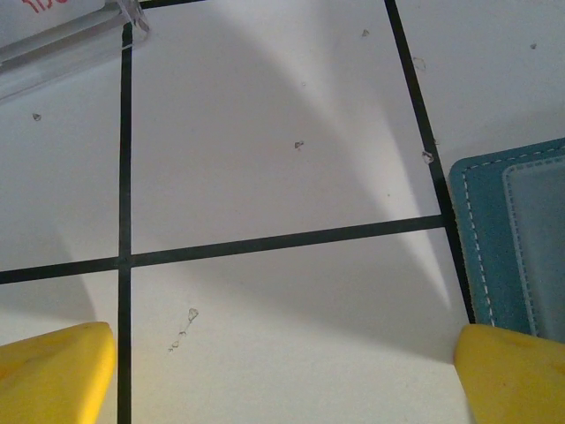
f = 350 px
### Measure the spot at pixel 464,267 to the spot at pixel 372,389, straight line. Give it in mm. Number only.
43

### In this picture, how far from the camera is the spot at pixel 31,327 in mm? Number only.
103

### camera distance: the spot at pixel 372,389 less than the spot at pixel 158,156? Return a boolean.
true

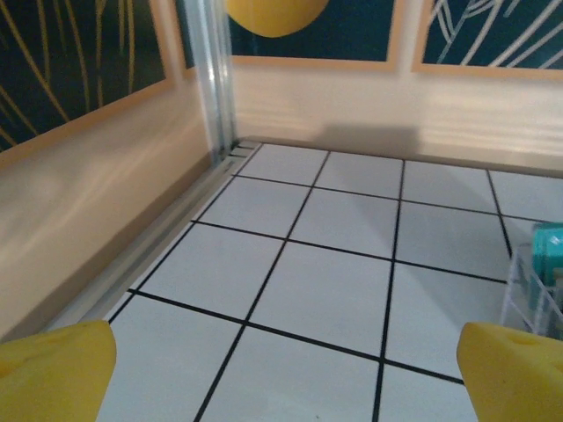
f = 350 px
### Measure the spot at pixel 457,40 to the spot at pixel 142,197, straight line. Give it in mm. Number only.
415

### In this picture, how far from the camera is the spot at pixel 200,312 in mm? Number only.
269

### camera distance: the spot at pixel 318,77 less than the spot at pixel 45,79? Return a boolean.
false

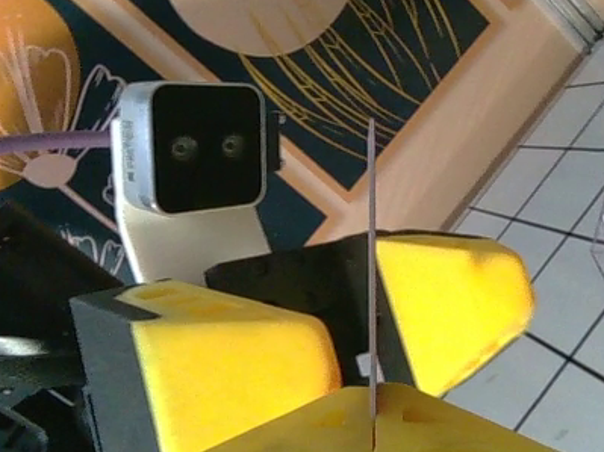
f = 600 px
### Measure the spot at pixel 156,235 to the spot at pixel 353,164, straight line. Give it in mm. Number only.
604

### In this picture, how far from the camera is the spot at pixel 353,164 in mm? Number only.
789

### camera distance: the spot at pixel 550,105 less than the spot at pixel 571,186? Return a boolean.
false

